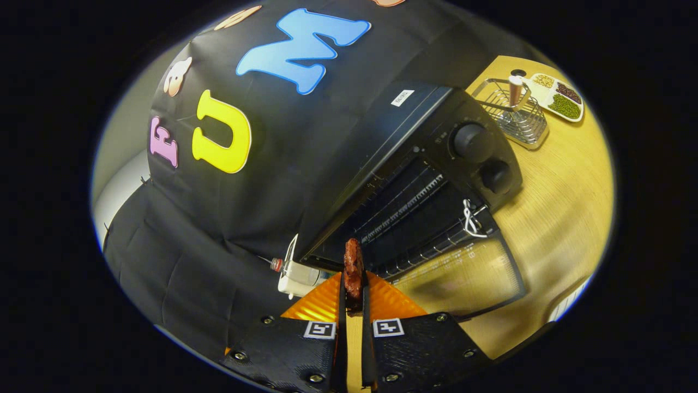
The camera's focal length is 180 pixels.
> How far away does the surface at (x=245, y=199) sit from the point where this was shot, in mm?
653 millimetres or so.
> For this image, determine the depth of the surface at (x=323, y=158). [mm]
550 millimetres, roughly.
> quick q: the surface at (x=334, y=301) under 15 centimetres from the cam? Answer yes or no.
Yes
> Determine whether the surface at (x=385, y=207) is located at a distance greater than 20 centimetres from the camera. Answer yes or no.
Yes
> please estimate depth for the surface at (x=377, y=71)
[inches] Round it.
13 inches, roughly.
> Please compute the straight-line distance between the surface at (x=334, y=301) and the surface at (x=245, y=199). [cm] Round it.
Close to 72 centimetres.
